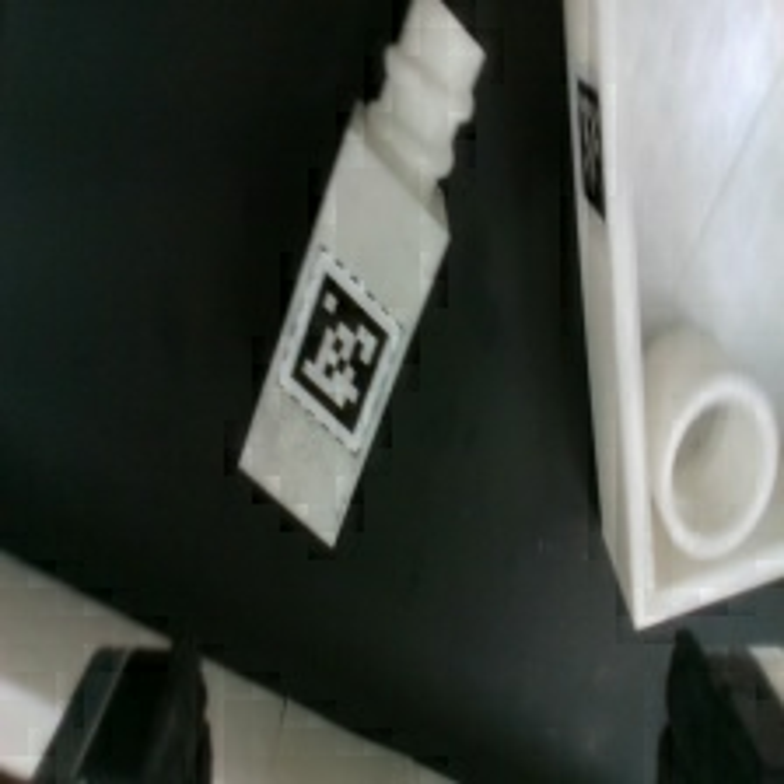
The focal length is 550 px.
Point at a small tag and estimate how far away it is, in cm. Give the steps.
Location: (341, 348)
Edges: (295, 335), (388, 366)
Size in the image = sqrt((388 - 295)**2 + (366 - 335)**2) = 98 px
Actual size ~ 2.5 cm
Depth = focal length * actual size / size in the image = 550 * 2.5 / 98 = 14.0 cm
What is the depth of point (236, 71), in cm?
16.1
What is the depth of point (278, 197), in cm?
16.9
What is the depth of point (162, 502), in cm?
19.1
